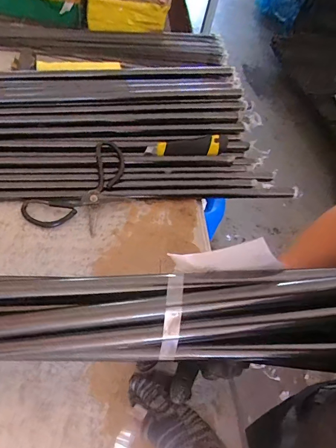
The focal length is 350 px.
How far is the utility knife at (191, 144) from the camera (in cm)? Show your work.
Opposite edges: (145, 152), (228, 141)
Real size parallel to the image plane ≈ 16.4 cm
Size in pixels = √((228 − 145)² + (152 − 141)²) = 84 px
Distance = focal length × real size / size in pixels = 350 × 16.4 / 84 = 68.3 cm
